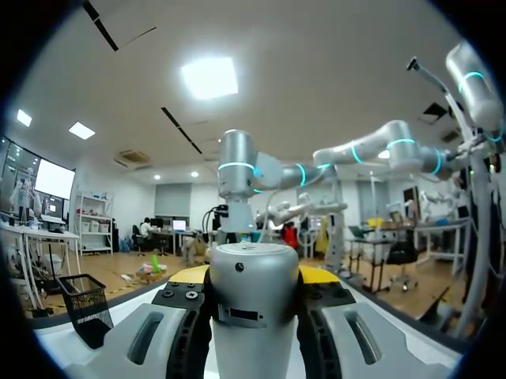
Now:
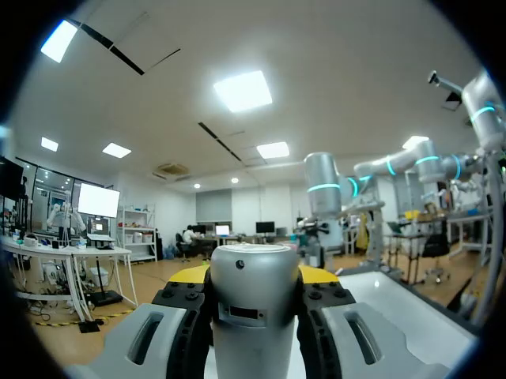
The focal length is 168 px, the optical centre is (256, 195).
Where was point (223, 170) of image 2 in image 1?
[184, 163]
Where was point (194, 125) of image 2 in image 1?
[157, 110]
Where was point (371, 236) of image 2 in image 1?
[330, 240]
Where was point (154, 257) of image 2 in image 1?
[110, 248]
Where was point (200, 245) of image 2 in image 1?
[155, 239]
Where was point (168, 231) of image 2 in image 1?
[125, 222]
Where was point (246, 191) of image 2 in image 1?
[205, 186]
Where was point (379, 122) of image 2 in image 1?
[349, 127]
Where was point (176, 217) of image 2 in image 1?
[135, 208]
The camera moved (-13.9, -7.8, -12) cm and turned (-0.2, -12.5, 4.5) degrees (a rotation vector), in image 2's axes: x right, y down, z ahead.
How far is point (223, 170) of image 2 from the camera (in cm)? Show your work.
Match in image 1: (184, 163)
Lens distortion: too large to triangulate
Estimated depth ≈ 449.9 cm
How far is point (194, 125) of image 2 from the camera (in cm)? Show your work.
Match in image 1: (157, 110)
Lens distortion: too large to triangulate
Estimated depth ≈ 243.8 cm
